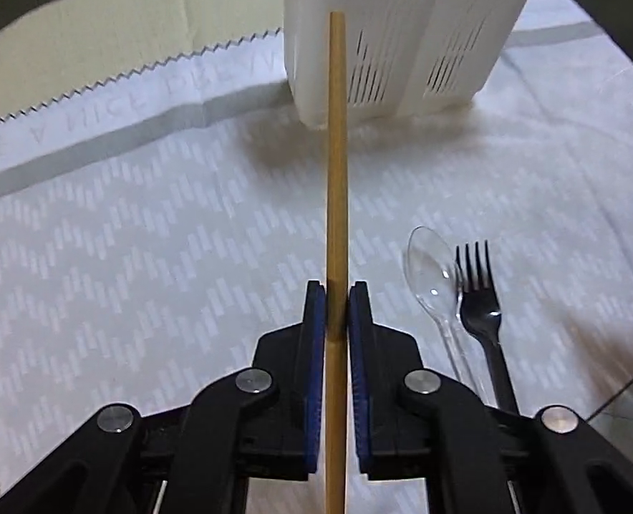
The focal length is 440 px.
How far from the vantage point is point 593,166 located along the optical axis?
0.928 feet

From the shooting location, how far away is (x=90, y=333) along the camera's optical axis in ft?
0.74

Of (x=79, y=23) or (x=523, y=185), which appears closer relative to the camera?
(x=523, y=185)

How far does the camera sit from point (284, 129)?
0.28 meters

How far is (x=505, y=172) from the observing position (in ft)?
0.90

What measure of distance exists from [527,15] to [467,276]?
289 mm

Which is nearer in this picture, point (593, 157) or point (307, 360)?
point (307, 360)

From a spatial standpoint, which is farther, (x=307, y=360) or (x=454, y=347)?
(x=454, y=347)

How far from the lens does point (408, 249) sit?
25.1cm

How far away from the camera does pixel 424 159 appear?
275 mm

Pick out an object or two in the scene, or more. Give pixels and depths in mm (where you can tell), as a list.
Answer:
- black plastic fork (477, 284): 244 mm
- white patterned cloth (159, 234): 247 mm
- wooden chopstick (336, 162): 140 mm
- clear plastic spoon (431, 273)

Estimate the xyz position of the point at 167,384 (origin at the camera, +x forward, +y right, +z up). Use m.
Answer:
(0.218, -0.078, -0.069)

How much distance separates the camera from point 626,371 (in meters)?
0.23

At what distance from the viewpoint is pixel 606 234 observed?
0.26 m

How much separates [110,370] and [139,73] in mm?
213

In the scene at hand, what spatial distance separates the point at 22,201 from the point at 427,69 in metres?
0.28

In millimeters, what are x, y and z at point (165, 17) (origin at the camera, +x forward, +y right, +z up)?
(316, -131, 196)
